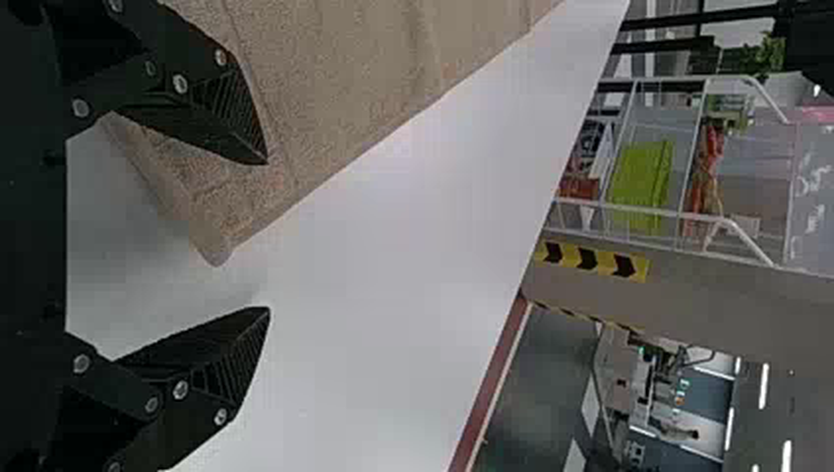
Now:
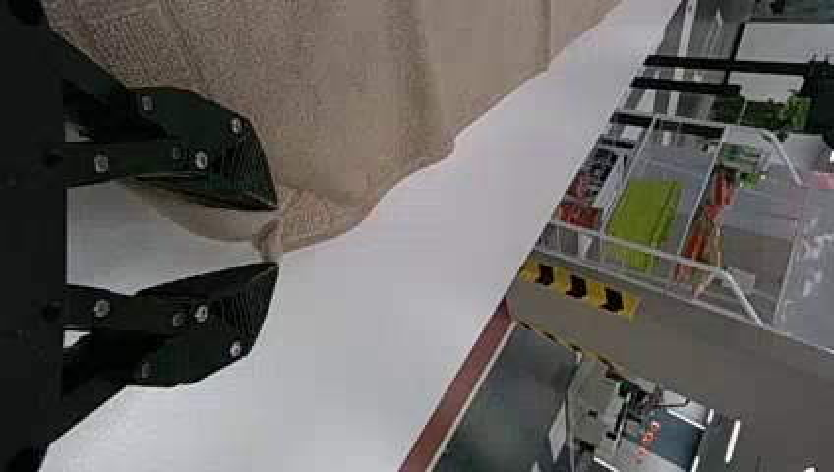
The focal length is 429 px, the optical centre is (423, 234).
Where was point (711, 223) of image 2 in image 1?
[707, 174]
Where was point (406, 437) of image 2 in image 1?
[458, 419]
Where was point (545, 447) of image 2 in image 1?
[580, 423]
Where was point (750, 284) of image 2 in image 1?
[755, 227]
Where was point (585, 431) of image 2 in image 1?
[616, 401]
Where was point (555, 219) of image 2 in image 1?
[557, 196]
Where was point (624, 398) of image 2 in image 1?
[649, 362]
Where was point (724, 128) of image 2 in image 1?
[705, 80]
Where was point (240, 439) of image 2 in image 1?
[318, 436]
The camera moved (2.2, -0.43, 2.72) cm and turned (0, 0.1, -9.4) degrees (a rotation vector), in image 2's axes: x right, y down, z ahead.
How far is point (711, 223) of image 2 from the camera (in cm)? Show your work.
Same point in image 1: (707, 174)
Lens distortion: small
Corrected for the turn = (707, 174) rotated by (0, -0.1, 9.4) degrees = (712, 221)
Shift in y = 221 − 223 = -2 px, too small to triangulate
Depth by eye ≈ 154.8 cm
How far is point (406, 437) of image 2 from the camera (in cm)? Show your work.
Same point in image 1: (458, 419)
Lens distortion: small
Corrected for the turn = (458, 419) rotated by (0, -0.1, 9.4) degrees = (427, 422)
Shift in x = 427 − 406 = 21 px
Pixels from centre = 427 − 423 = 4 px
Depth = (focal length × move right − pixels from centre × move ahead) / shift = (429 × 2.2 − 4 × 2.72) / 21 = (943.8 − 10.88) / 21 = 932.92 / 21 = 44.4 cm
